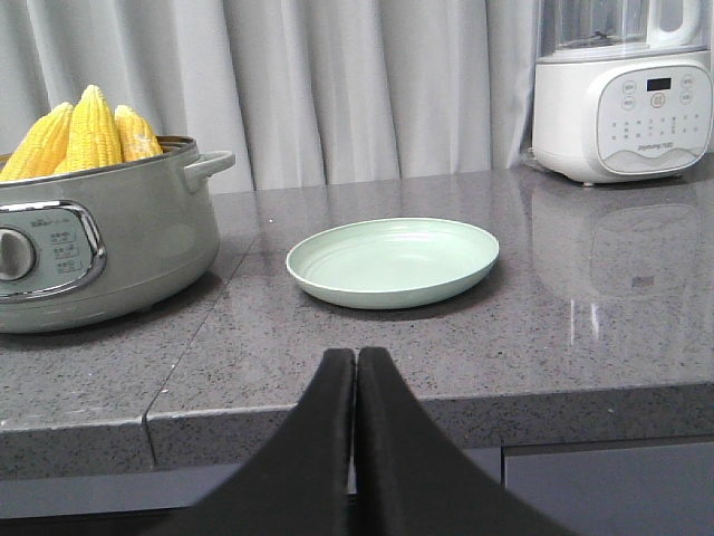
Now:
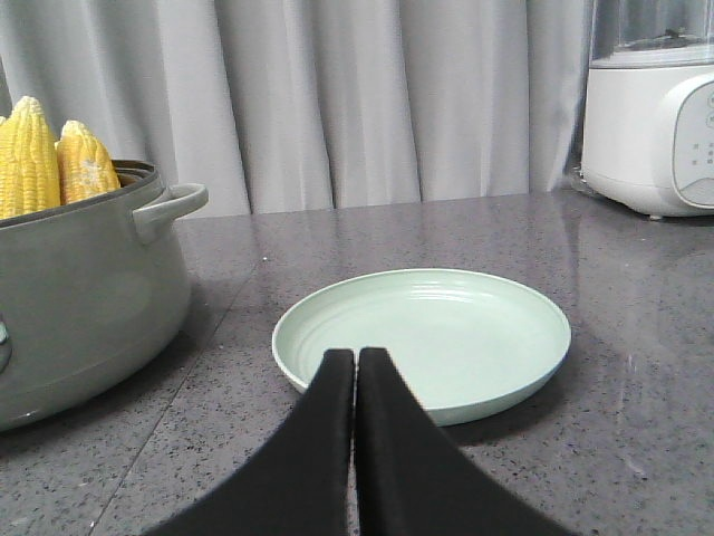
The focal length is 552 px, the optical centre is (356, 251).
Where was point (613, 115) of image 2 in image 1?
[553, 102]
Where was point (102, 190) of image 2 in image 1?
[152, 156]
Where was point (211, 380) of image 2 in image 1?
[240, 294]
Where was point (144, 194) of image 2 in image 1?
[187, 157]
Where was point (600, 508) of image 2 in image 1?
[505, 343]
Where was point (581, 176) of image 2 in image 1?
[533, 155]
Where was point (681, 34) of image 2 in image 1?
[608, 35]
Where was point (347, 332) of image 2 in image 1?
[340, 264]
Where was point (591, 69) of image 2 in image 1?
[537, 65]
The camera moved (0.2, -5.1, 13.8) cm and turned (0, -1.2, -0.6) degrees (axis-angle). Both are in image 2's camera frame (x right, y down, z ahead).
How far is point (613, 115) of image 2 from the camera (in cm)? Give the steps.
Same point in image 1: (553, 102)
Lens distortion: small
Corrected for the turn = (553, 102) rotated by (0, 1.2, 0.6) degrees = (568, 103)
Shift in x = 568 − 613 = -45 px
Pixels from centre = 568 − 356 = 212 px
Depth = (focal length × move right − pixels from centre × move ahead) / shift = (552 × 0.2 − 212 × 13.8) / (-45) = (110.4 − 2925.6) / (-45) = -2815.2 / (-45) = 62.6 cm
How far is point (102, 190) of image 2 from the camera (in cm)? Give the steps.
Same point in image 1: (152, 156)
Lens distortion: small
Corrected for the turn = (152, 156) rotated by (0, 1.2, 0.6) degrees = (166, 155)
Shift in x = 166 − 102 = 64 px
Pixels from centre = 166 − 356 = -190 px
Depth = (focal length × move right − pixels from centre × move ahead) / shift = (552 × 0.2 − (-190) × 13.8) / 64 = (110.4 − (-2622)) / 64 = 2732.4 / 64 = 42.7 cm
